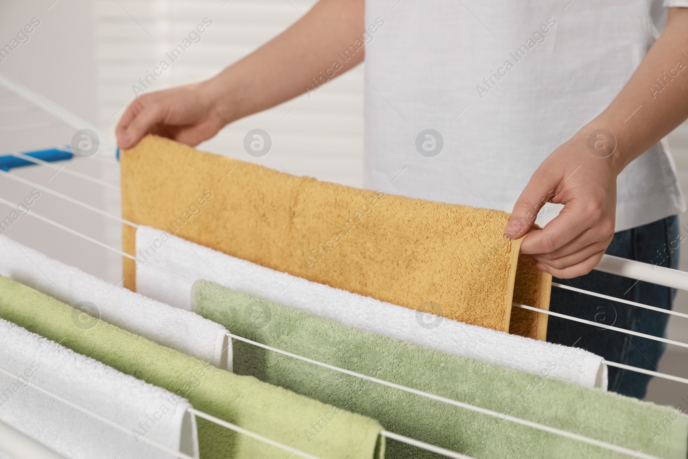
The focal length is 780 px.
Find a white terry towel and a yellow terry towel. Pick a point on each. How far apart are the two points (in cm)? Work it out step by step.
White terry towel: pixel (353, 309), depth ~ 60.3 cm
Yellow terry towel: pixel (337, 235), depth ~ 64.5 cm
Difference in the image plane ~ 5.8 cm
Depth difference = 64.5 - 60.3 = 4.2 cm
Straight-line distance = sqrt(difference in the image plane**2 + depth difference**2) = sqrt(5.8**2 + 4.2**2) = 7.2 cm
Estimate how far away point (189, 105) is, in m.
0.86
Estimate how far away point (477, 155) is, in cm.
75.7
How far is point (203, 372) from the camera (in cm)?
52.3
